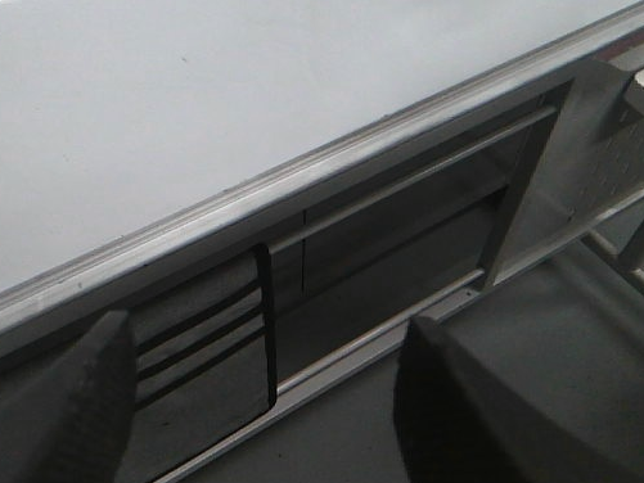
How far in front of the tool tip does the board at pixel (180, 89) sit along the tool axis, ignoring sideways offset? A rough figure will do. Close to 0.22 metres.
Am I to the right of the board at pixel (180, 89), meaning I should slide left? yes
